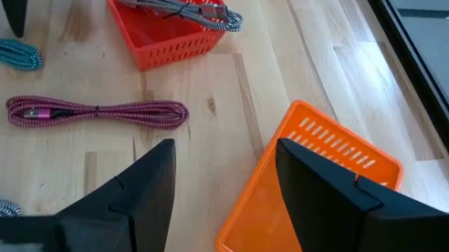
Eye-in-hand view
Does the orange basket at column 267, row 216 lie left or right of the jaws? Use a full sentence. -> From the hand's current position, the orange basket at column 267, row 216 is to the right.
Compute the distance along the gripper's forward axis from the finger tips to the orange basket at column 267, row 216. Use a full sentence. -> The approach depth from the fingertips to the orange basket at column 267, row 216 is about 12.7 centimetres.
In the picture from the camera on the wrist, what's the up/down difference between the orange basket at column 267, row 216 and the gripper's direction line? Use a full sentence. -> The gripper's vertical error to the orange basket at column 267, row 216, expressed in its own frame, is 13.9 centimetres down.
